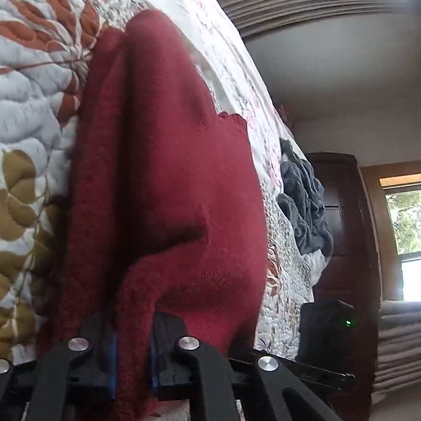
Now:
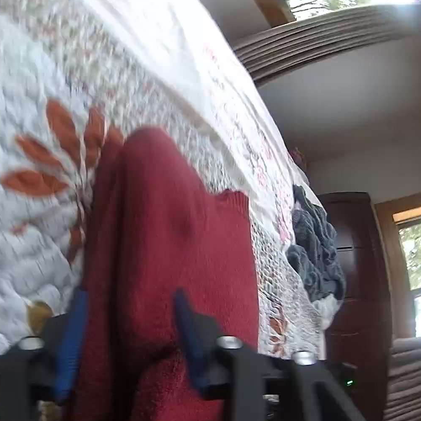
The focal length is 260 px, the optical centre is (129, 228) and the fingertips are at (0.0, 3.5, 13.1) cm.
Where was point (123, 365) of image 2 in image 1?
[134, 242]
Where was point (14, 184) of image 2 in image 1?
[4, 32]
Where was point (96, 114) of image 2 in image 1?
[92, 7]
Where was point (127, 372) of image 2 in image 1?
[138, 248]
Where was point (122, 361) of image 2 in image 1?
[131, 239]
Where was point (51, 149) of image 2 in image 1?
[47, 16]
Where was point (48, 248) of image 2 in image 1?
[37, 97]
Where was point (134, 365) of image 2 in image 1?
[147, 244]
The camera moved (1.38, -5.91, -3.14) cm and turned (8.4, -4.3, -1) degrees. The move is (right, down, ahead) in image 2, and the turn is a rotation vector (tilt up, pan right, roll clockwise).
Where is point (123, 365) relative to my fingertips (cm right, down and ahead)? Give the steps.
In image 1: (134, 242)
Lens distortion: too large to triangulate
Depth by eye ≈ 14.6 cm
Right of the camera ≈ -0.4 cm
Down from the camera ≈ 8.6 cm
From the fingertips = (right, down, depth) - fingertips = (-0.4, 8.6, 14.6) - (0.0, 3.5, 13.1) = (-0.4, 5.1, 1.5) cm
Between the fingers? no
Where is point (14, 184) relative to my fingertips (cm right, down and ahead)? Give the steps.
In image 1: (4, 32)
Lens distortion: too large to triangulate
Depth by eye ≈ 13.8 cm
Right of the camera ≈ -6.7 cm
Down from the camera ≈ -2.6 cm
From the fingertips = (right, down, depth) - fingertips = (-6.7, -2.6, 13.8) - (0.0, 3.5, 13.1) = (-6.7, -6.1, 0.7) cm
Between the fingers? no
